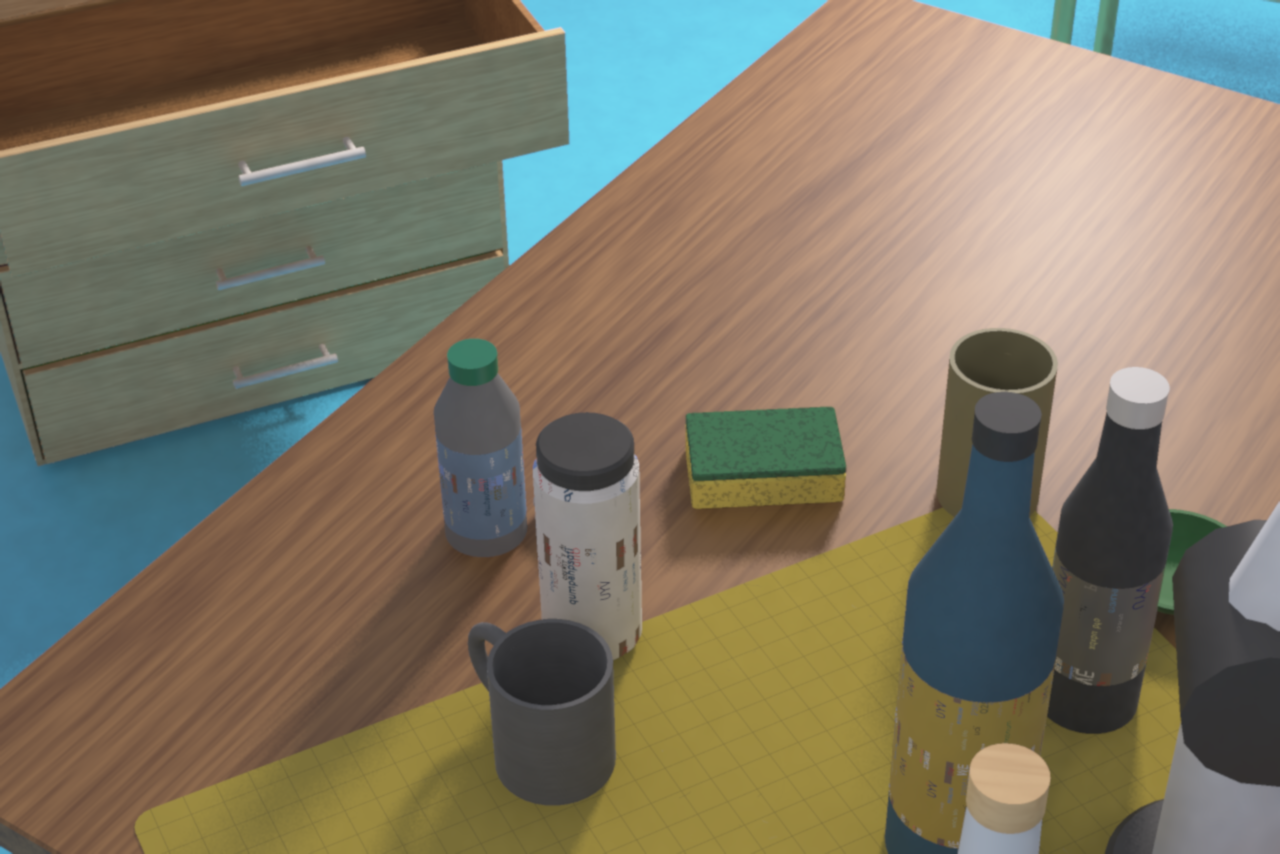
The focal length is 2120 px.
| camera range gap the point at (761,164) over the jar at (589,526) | 50 cm |
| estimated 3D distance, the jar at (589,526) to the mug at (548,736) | 12 cm |
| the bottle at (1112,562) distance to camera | 113 cm |
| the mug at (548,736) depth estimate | 114 cm |
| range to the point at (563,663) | 120 cm |
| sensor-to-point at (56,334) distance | 250 cm |
